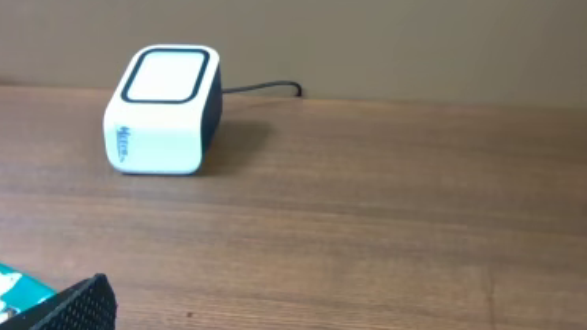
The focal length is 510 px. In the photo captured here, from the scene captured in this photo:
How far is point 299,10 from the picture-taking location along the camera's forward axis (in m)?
0.589

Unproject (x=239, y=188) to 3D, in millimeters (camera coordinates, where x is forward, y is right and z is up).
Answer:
(471, -46, -20)

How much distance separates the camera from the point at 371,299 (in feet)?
1.136

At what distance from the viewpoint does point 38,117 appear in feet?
2.048

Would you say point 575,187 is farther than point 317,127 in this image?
No

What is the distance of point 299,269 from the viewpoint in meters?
0.376

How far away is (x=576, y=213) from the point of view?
1.338 ft

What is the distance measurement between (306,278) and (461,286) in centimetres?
10.7

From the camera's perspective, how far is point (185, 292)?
36.4 centimetres

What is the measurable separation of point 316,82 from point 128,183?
257mm

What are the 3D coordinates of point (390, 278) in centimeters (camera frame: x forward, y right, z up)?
(36.1, 6.9, -7.9)

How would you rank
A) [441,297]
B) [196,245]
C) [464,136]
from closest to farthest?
[441,297] < [196,245] < [464,136]

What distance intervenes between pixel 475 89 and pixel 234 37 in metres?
0.300

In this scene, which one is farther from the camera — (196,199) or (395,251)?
(196,199)

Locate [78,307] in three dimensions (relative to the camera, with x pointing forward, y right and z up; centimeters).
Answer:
(9.1, -3.5, -2.3)

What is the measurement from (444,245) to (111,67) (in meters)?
0.491

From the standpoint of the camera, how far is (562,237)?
0.384 meters

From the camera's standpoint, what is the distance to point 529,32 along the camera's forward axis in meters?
0.546

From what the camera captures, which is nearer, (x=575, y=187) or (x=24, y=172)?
(x=575, y=187)

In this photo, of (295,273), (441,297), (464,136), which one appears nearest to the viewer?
(441,297)

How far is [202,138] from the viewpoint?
488mm

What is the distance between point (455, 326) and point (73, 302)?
0.919 ft

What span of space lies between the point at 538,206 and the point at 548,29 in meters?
0.236
